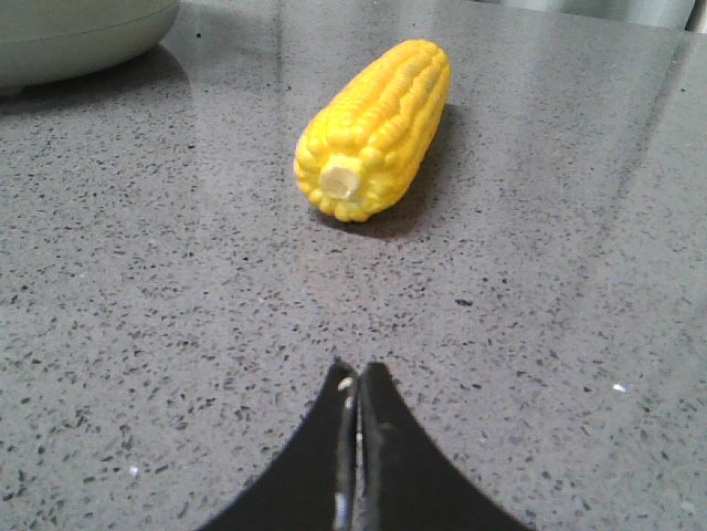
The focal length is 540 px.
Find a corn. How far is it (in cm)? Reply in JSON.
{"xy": [359, 154], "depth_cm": 20.5}
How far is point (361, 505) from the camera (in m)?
0.088
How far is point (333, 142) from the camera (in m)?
0.206
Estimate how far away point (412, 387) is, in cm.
16.6
